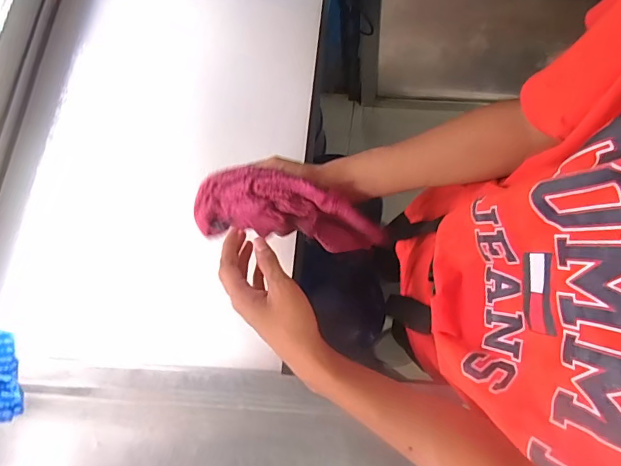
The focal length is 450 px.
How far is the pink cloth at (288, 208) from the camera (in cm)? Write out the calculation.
Opposite edges: (193, 207), (383, 229)
True span ≈ 21.6 cm
Apparent span = sqrt((383 - 193)^2 + (229 - 207)^2) = 191 px
Depth = focal length * true span / apparent span = 450 * 21.6 / 191 = 50.9 cm
